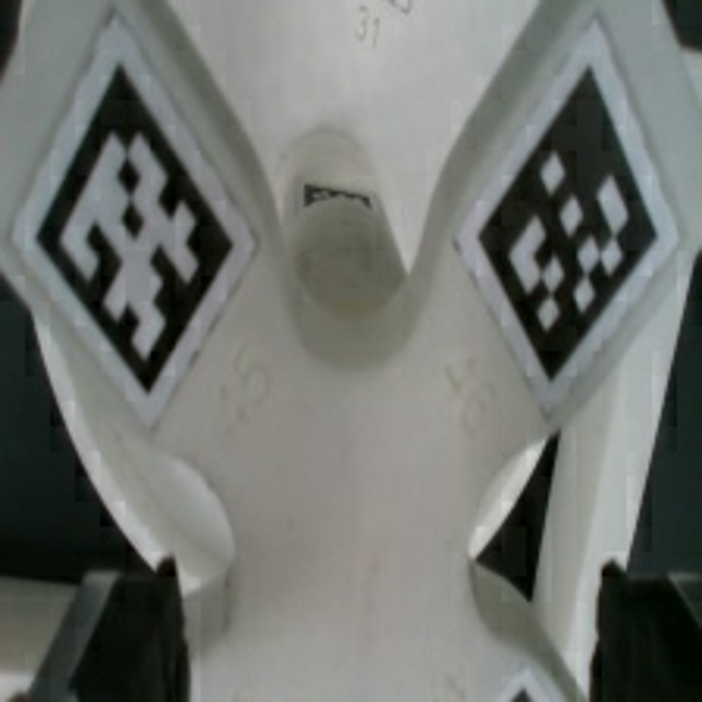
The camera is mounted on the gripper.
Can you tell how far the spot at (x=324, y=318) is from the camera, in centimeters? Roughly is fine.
about 8 cm

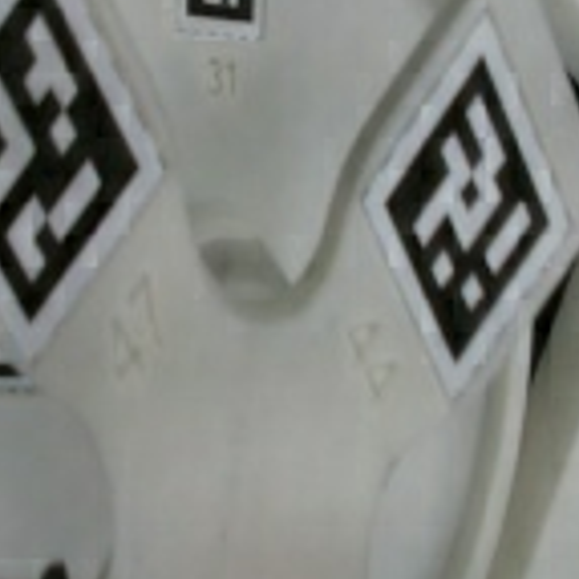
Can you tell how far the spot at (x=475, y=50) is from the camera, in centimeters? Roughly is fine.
about 10 cm

